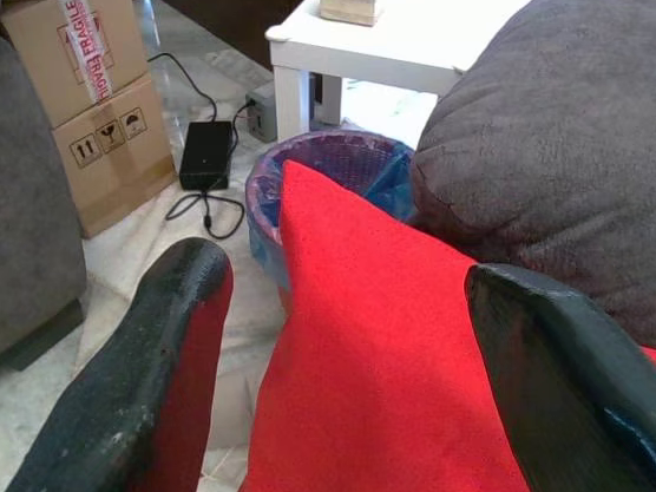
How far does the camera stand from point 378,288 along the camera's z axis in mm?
246

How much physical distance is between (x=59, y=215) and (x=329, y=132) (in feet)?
1.299

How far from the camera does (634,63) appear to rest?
268mm

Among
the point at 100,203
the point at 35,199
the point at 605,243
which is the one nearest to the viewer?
the point at 605,243

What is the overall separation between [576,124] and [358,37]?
1.983 ft

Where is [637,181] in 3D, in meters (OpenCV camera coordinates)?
(0.144, -0.030, 0.226)

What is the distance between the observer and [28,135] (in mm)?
549

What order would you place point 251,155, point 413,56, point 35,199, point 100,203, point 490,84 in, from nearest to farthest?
point 490,84 < point 35,199 < point 413,56 < point 100,203 < point 251,155

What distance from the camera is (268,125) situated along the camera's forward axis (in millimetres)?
1095

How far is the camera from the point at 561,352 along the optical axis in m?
0.069

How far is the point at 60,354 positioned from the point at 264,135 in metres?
0.631

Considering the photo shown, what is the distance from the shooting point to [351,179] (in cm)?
76.8

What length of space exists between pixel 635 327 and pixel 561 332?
20.2 centimetres

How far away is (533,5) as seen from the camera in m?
0.364

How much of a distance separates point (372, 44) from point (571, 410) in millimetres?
774

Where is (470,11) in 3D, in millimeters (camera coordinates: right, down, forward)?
(253, -418, 860)

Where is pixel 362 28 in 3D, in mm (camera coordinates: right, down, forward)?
(57, -359, 796)

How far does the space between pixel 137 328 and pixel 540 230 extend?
0.216 metres

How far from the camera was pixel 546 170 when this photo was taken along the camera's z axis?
23.6 cm

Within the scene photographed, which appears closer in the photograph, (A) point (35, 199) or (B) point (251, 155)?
(A) point (35, 199)

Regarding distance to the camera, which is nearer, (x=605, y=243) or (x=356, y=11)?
(x=605, y=243)

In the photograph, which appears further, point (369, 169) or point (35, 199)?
point (369, 169)

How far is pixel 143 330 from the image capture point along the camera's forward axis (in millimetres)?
69
